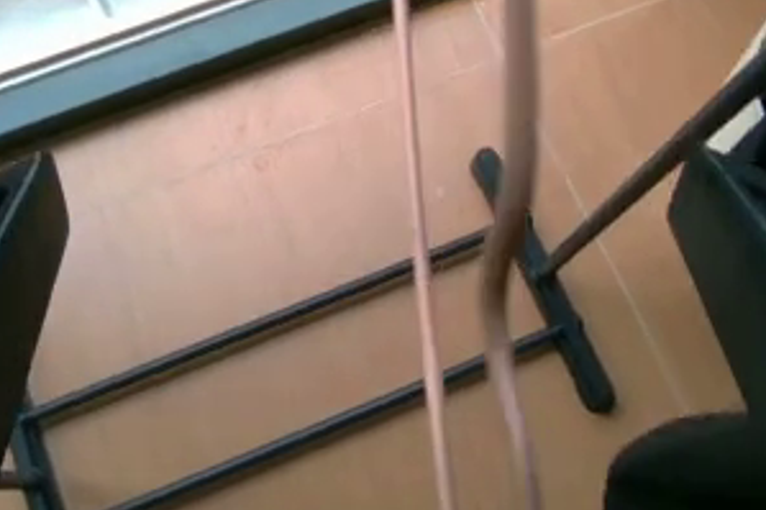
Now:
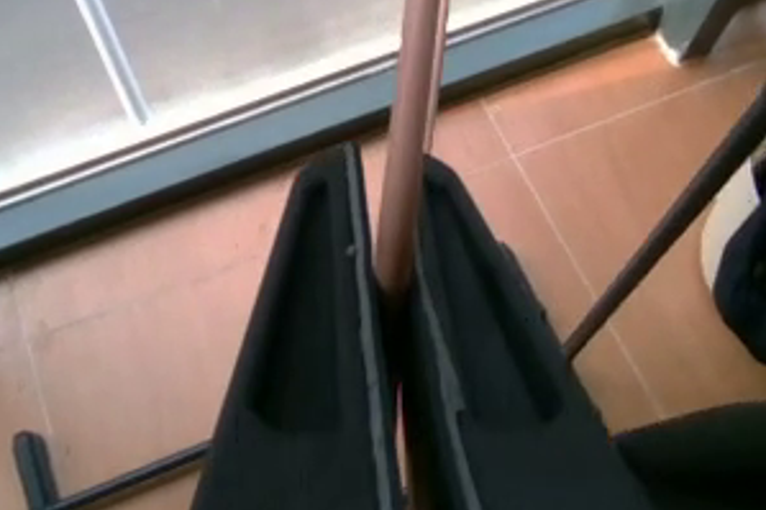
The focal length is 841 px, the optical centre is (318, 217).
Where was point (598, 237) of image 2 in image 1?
[585, 142]
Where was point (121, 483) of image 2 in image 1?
[95, 390]
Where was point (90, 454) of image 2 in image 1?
[63, 362]
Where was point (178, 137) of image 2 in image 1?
[147, 31]
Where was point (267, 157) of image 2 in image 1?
[244, 54]
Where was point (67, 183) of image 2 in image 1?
[31, 78]
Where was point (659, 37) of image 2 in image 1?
out of view
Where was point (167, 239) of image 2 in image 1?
[138, 139]
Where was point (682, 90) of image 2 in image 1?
out of view
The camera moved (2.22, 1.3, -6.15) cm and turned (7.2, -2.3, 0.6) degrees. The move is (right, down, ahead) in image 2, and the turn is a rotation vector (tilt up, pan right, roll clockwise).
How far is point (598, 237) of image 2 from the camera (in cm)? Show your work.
Same point in image 1: (585, 142)
Lens distortion: small
Without the rotation = (585, 142) rotated by (-7.2, 2.3, -0.6) degrees = (621, 245)
Disparity in x = 621 - 598 = 23 px
Pixels from centre = 621 - 318 = 303 px
Depth = (focal length * move right - pixels from centre * move ahead) / disparity = (841 * 2.22 - 303 * (-6.15)) / 23 = (1867.02 - (-1863.45)) / 23 = 3730.47 / 23 = 162.2 cm
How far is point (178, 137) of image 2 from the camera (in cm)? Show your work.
Same point in image 1: (147, 31)
Lens distortion: small
Without the rotation = (147, 31) rotated by (-7.2, 2.3, -0.6) degrees = (184, 142)
Disparity in x = 184 - 178 = 6 px, too small to triangulate
Estimated depth ≈ 167.7 cm
